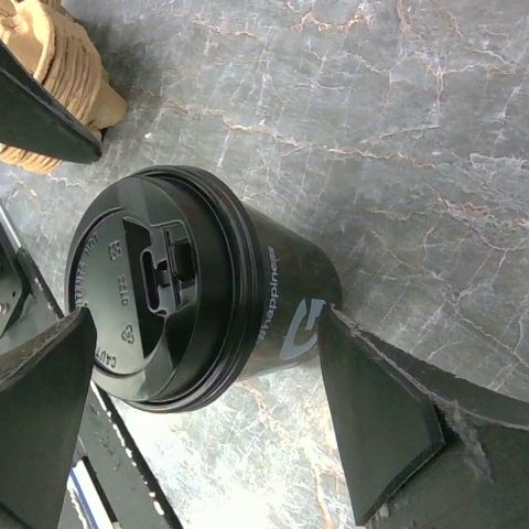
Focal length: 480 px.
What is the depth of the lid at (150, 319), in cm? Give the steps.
Actual size ≈ 7.2 cm
Edges: (150, 179), (150, 401)
Size in the image = 401 - 179 = 222 px
Depth = focal length * actual size / size in the image = 480 * 7.2 / 222 = 15.6 cm
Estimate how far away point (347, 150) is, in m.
0.24
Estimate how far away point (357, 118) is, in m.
0.24
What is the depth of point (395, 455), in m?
0.09
